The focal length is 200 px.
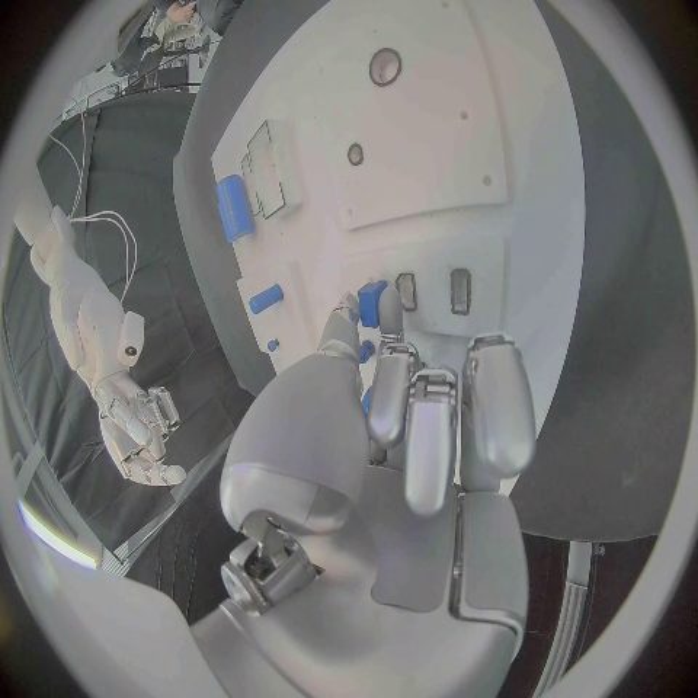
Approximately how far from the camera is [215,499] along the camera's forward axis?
2.399 ft

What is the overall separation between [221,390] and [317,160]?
1308 millimetres

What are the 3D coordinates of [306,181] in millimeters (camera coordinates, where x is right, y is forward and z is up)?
(-41, 146, 118)

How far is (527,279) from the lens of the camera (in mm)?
87

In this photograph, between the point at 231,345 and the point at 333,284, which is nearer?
the point at 333,284

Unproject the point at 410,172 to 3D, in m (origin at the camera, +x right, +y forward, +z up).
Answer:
(0.034, 0.096, 0.084)

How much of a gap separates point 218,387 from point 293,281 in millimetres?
1208

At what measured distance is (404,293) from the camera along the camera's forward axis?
0.435 feet

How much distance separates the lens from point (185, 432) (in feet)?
2.94

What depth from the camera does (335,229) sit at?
0.15 m

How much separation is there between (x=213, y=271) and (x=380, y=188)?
426 mm

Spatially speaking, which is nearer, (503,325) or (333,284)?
(503,325)

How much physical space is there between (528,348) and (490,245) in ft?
0.20

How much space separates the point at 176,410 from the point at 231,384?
1.284 ft

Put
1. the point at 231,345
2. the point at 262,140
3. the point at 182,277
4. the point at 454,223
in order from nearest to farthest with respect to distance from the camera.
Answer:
the point at 454,223 → the point at 262,140 → the point at 231,345 → the point at 182,277

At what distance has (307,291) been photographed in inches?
8.01

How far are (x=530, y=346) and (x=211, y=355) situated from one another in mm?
1318

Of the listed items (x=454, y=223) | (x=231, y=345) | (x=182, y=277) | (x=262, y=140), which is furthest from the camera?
(x=182, y=277)

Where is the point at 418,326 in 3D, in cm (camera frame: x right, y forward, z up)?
(4.8, 14.0, 1.4)

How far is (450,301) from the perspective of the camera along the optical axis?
0.385ft

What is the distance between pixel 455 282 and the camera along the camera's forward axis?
0.359 feet

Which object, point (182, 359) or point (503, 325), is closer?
point (503, 325)

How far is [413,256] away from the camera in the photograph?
120mm
